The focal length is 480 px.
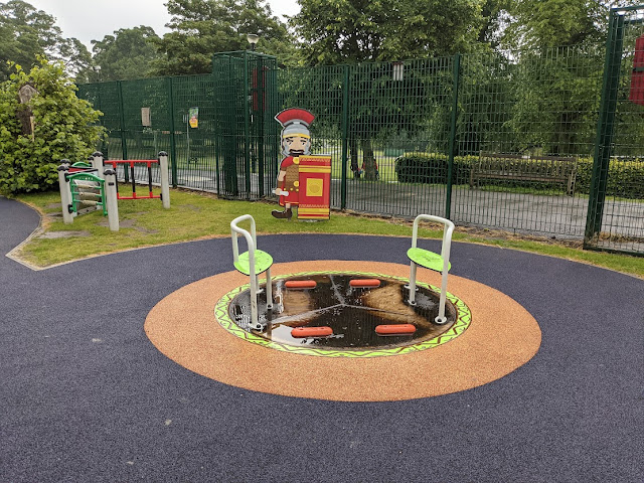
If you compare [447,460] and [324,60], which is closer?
[447,460]

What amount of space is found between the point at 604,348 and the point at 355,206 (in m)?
7.44

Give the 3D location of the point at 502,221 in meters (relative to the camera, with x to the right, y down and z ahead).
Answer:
(3.80, -0.41, 10.16)

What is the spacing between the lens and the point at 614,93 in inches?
281

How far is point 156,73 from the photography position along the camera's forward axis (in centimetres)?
3628

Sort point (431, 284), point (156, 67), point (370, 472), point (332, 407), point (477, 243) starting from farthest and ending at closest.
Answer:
point (156, 67), point (477, 243), point (431, 284), point (332, 407), point (370, 472)

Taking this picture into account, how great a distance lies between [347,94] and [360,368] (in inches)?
300

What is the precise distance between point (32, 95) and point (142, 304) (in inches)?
407

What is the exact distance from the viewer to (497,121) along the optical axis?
27.9 ft

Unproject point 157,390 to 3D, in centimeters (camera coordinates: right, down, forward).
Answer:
(-117, 107, 344)

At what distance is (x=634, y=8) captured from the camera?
6.74 metres

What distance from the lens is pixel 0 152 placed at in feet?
41.1

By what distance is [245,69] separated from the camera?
37.2ft

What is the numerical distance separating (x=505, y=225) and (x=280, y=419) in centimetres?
783

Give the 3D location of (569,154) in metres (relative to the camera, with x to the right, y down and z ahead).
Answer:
(4.20, -1.48, 8.20)

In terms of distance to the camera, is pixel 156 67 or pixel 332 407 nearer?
pixel 332 407

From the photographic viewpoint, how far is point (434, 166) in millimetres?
10008

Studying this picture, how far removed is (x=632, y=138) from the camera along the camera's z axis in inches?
285

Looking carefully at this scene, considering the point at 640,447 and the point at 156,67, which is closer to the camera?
the point at 640,447

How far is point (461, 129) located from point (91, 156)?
939cm

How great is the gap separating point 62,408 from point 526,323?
4077 millimetres

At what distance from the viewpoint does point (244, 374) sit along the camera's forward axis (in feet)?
12.1

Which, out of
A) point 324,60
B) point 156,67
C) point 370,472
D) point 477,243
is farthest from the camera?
point 156,67
